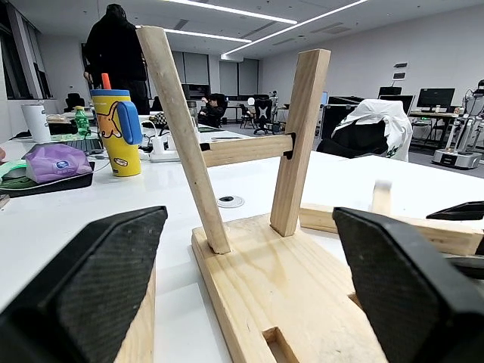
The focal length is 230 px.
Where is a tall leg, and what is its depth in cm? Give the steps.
Pixel: (313, 62)
Edge pixels: (279, 233), (315, 50)
Span in pixels = √((315 − 279)² + (233 − 50)²) = 187 px
Real span ≈ 20.4 cm
Distance from the camera = focal length × real span ÷ span in pixels = 230 × 20.4 ÷ 187 = 25.1 cm
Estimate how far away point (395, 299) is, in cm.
6.1
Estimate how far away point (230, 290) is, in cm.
20.3
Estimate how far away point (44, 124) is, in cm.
116.5
